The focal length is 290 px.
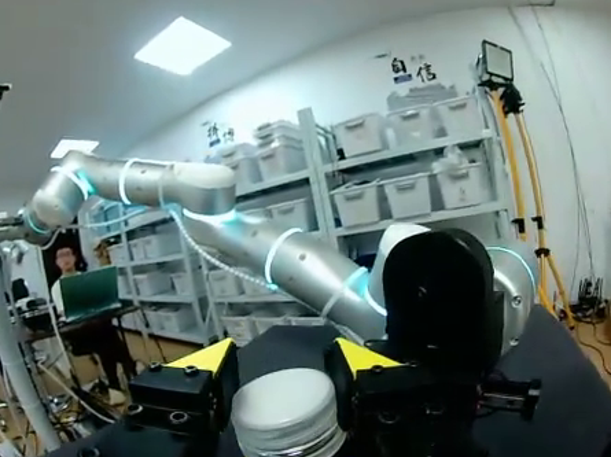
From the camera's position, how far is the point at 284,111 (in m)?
2.485

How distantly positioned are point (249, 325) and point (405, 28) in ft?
8.903

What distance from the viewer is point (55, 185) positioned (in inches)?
18.54

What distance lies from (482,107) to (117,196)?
1807 millimetres

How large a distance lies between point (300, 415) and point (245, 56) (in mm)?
2819

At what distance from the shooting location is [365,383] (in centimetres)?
7.9

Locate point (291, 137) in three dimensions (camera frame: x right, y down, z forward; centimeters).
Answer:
(-9.3, -64.9, 200.2)

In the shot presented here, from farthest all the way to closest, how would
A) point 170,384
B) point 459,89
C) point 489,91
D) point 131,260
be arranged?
point 131,260, point 459,89, point 489,91, point 170,384

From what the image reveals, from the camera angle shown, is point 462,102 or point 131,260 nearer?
point 462,102

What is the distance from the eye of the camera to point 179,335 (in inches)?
96.92

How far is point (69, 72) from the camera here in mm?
1677

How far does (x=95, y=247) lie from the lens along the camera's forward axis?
3242mm

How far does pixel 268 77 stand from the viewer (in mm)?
2520

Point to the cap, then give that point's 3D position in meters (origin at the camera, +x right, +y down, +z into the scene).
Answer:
[283, 422], at (-0.006, 0.061, 0.076)

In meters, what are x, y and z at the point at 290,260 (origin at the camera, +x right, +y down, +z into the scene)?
(-0.021, 0.043, 0.398)

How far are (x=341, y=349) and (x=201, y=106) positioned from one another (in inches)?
132.38

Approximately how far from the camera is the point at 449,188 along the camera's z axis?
1.472 meters

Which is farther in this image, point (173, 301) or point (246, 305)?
point (173, 301)
